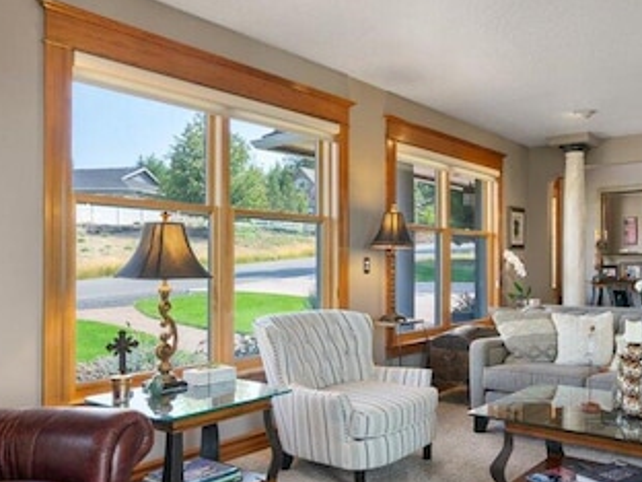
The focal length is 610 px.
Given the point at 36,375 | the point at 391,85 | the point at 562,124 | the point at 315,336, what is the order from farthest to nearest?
the point at 562,124 > the point at 391,85 > the point at 315,336 > the point at 36,375

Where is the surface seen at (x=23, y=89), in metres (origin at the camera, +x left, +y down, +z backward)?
(1.35, -0.69, -3.04)

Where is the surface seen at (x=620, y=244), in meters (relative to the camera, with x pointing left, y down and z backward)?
(-4.17, 0.04, -8.01)

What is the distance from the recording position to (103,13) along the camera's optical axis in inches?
131

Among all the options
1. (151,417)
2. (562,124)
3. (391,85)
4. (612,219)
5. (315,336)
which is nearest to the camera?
(151,417)

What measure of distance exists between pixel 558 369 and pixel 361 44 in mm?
2555

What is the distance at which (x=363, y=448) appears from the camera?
10.1ft

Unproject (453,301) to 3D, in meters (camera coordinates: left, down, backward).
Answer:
(-1.41, 0.64, -6.26)

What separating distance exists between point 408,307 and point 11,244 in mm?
3562

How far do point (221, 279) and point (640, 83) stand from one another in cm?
357

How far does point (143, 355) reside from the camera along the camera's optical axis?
358 centimetres

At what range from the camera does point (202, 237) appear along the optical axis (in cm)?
391

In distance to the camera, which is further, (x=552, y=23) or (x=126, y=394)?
(x=552, y=23)

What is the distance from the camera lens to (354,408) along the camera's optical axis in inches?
124

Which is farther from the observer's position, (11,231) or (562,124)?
(562,124)

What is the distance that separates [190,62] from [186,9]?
29 centimetres

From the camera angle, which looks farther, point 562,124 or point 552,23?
point 562,124

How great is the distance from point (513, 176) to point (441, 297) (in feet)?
6.42

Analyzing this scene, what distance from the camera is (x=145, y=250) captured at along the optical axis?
2.87m

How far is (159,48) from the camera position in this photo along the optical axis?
3.56 meters

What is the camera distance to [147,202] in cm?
360

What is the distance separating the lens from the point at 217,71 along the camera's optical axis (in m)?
3.85

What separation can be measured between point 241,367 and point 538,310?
7.69ft
